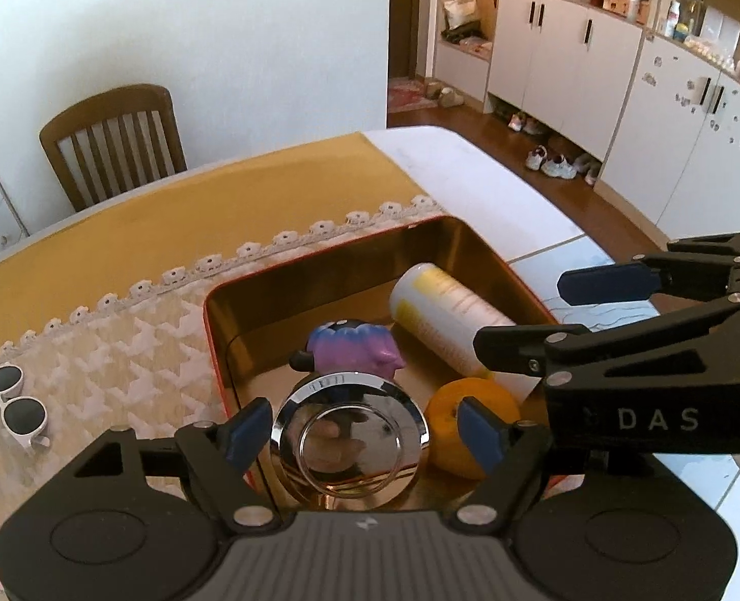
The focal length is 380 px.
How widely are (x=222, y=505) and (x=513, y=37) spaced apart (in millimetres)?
2465

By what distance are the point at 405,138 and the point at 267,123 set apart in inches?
29.88

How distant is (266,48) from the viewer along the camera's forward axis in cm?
86.6

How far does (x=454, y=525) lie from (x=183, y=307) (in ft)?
0.916

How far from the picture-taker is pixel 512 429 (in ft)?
0.337

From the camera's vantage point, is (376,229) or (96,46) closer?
(376,229)

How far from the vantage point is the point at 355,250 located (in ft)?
0.799

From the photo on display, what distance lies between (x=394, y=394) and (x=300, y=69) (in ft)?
3.603

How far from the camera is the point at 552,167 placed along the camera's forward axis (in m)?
1.748

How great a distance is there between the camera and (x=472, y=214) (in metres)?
0.361

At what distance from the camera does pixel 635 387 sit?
6.3 centimetres

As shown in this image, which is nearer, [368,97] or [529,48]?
[368,97]

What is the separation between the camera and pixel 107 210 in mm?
366

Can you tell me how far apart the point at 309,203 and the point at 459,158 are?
198 mm

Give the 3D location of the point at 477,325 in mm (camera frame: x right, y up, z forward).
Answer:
(61, -14, 208)

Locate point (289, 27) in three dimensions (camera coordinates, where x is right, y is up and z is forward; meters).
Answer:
(-0.220, 0.768, 0.847)

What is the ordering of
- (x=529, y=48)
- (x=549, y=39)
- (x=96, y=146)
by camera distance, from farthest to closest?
(x=529, y=48)
(x=549, y=39)
(x=96, y=146)

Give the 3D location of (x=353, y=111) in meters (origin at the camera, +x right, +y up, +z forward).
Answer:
(-0.051, 0.625, 1.146)

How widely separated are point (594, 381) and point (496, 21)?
8.271 feet

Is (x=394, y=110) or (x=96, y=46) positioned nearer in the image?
(x=96, y=46)

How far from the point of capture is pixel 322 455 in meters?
0.156

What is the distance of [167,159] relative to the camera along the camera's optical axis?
0.837m

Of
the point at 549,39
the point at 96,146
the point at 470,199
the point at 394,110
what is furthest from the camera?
the point at 394,110
